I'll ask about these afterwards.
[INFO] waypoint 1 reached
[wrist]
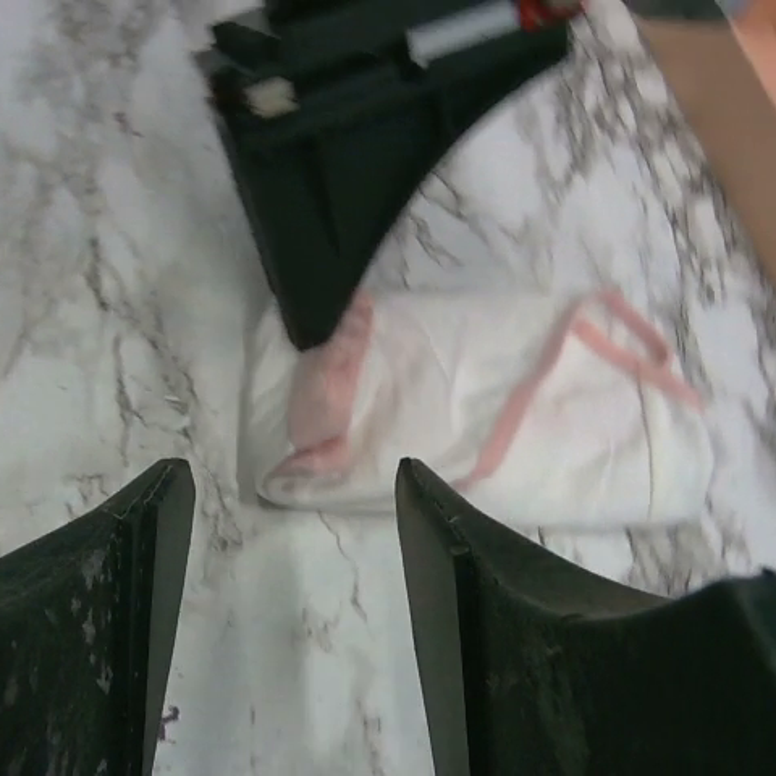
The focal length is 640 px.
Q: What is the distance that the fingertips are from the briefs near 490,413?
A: That's about 12.3cm.
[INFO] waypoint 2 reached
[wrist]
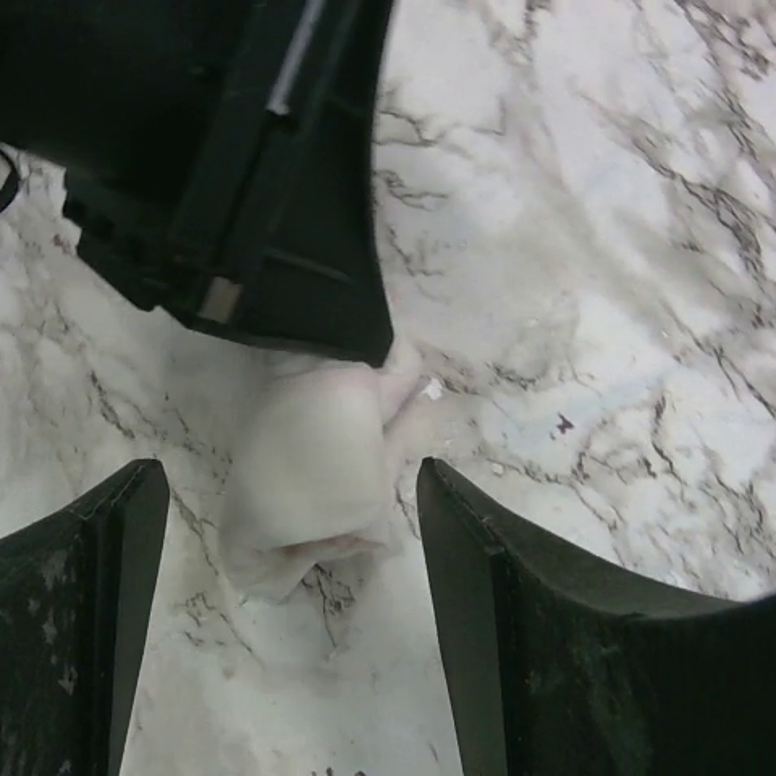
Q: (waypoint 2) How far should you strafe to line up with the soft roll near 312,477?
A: It comes to 0.5cm to the right.
